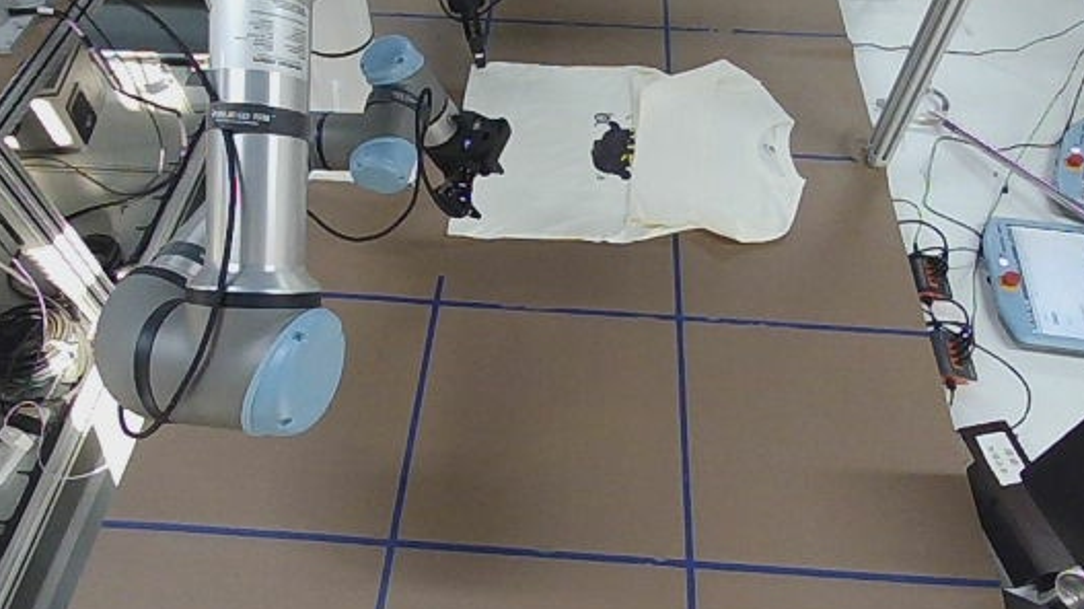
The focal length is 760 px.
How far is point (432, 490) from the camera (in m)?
1.065
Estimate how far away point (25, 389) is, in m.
1.953
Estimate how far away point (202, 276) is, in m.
0.651
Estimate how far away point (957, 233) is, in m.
1.486
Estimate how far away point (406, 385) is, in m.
1.163
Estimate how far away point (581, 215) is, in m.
1.359
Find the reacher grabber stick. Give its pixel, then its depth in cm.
(932, 116), 166.4 cm
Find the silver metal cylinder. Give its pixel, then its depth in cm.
(1074, 587), 105.8 cm
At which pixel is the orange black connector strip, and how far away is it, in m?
(951, 338), 1.288 m
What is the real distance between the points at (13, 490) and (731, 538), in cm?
171.2
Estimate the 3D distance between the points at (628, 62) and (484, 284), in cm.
67.7
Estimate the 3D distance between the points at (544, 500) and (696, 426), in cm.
25.3
